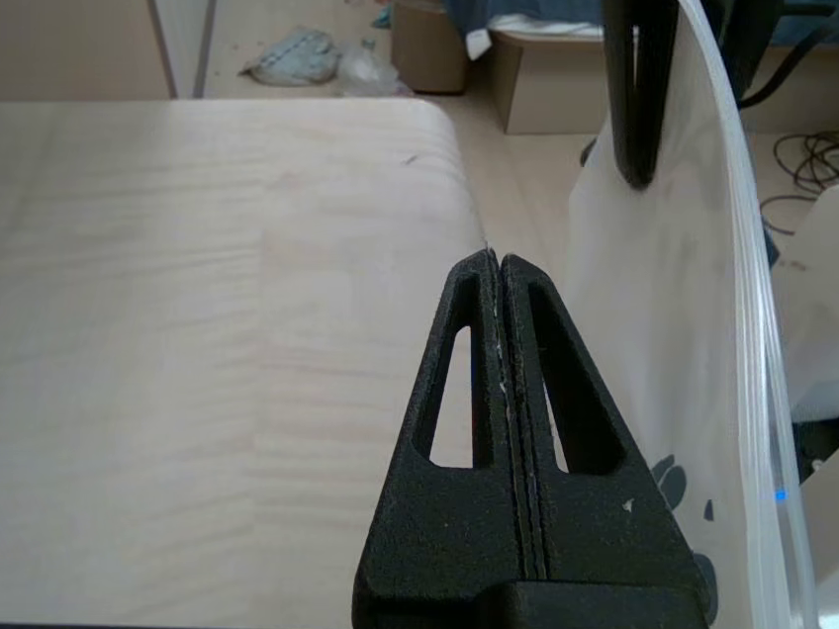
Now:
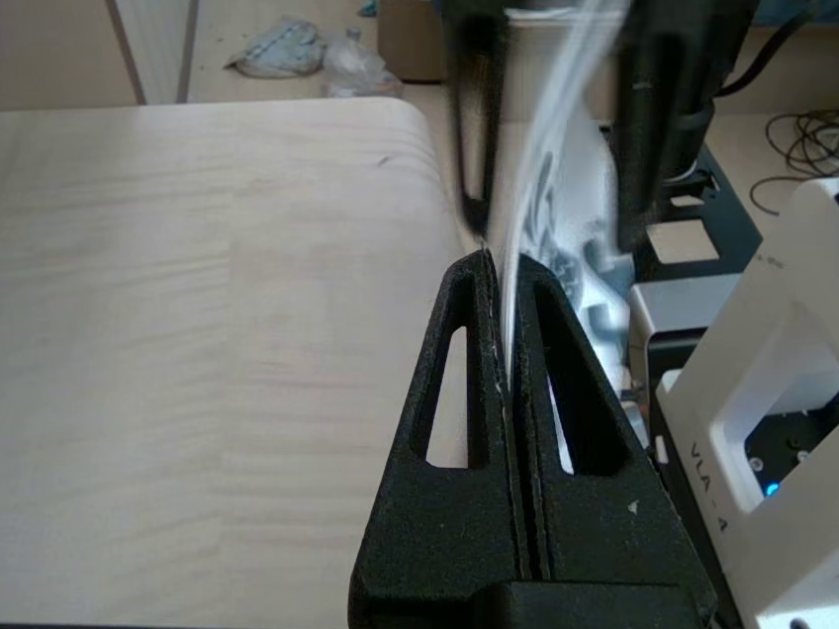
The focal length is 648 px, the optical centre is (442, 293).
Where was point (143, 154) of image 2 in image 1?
[176, 147]
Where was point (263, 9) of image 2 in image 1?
[279, 18]
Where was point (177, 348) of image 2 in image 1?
[210, 334]
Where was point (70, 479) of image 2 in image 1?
[105, 456]
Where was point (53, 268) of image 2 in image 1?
[88, 253]
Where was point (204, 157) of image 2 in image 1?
[235, 151]
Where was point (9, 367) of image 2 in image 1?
[44, 347]
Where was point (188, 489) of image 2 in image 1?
[221, 469]
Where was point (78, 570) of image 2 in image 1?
[113, 545]
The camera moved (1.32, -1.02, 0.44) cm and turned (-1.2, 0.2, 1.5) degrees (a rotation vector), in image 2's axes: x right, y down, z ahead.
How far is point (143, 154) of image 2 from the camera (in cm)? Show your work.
In image 1: (176, 147)
Lens distortion: small
With the camera's turn undone = (176, 147) rotated by (1.2, -0.2, -1.5) degrees = (168, 140)
Shift in x = 168 − 143 = 25 px
Pixels from centre = 168 − 442 = -274 px
Depth = (focal length × move right − pixels from centre × move ahead) ÷ shift = (648 × 1.32 − (-274) × 0.44) ÷ 25 = (855.36 − (-120.56)) ÷ 25 = 975.92 ÷ 25 = 39.0 cm
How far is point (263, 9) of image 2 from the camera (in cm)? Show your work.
In image 1: (279, 18)
Lens distortion: small
With the camera's turn undone = (279, 18) rotated by (1.2, -0.2, -1.5) degrees = (268, 6)
Shift in x = 268 − 263 = 5 px, too small to triangulate
Depth ≈ 187.9 cm
